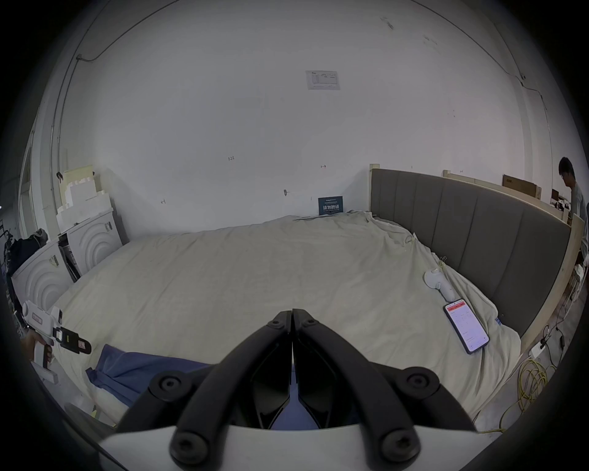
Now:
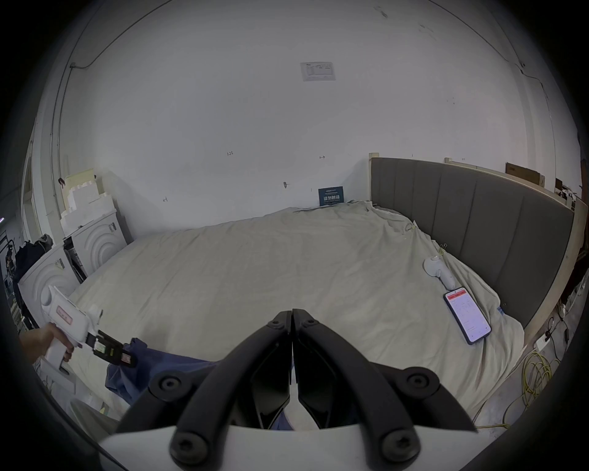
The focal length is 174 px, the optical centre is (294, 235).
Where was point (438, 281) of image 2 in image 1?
[438, 293]
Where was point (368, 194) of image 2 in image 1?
[367, 205]
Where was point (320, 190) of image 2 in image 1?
[320, 199]
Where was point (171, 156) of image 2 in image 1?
[171, 157]
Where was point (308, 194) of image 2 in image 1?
[307, 202]
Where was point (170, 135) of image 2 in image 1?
[171, 137]
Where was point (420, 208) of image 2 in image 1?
[420, 221]
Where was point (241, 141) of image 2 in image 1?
[243, 147]
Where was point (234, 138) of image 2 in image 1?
[236, 143]
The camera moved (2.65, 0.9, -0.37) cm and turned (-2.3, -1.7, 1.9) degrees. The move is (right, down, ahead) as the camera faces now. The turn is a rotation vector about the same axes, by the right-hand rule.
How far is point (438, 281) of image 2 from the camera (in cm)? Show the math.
In image 1: (438, 293)
Lens distortion: too large to triangulate
Depth ≈ 38.1 cm
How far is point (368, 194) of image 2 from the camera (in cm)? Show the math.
In image 1: (367, 205)
Lens distortion: small
Corrected for the turn = (367, 205) rotated by (2.3, 1.7, -1.9) degrees = (373, 195)
Shift in x = 373 − 368 = 5 px, too small to triangulate
Depth ≈ 120.3 cm
